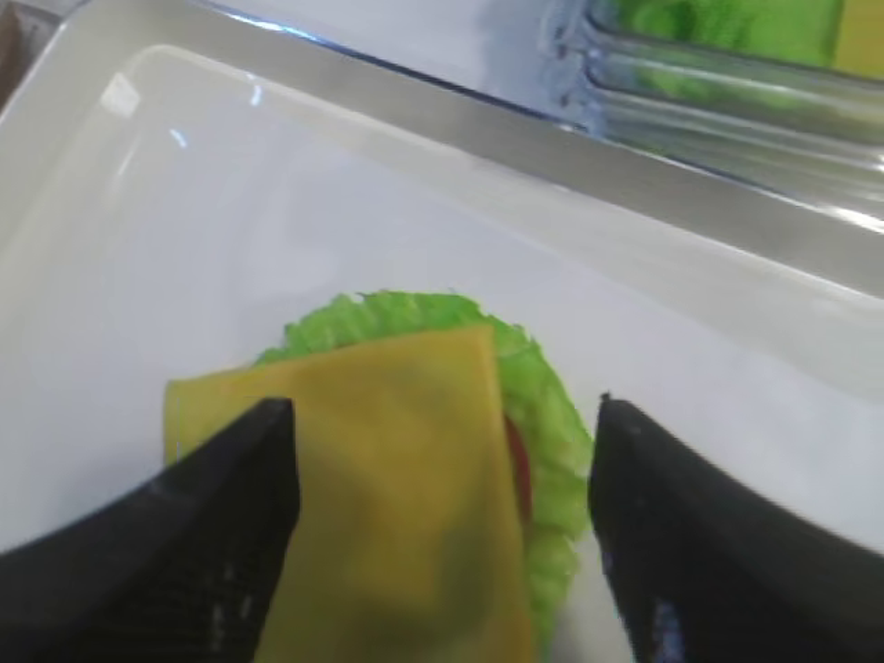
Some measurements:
What's the left-right, up-down, front-back correction to get the jaws on the cheese at pixel (404, 569)?
Options: left 0.009 m / down 0.049 m / forward 0.023 m | left 0.009 m / up 0.049 m / forward 0.023 m
-> left 0.009 m / down 0.049 m / forward 0.023 m
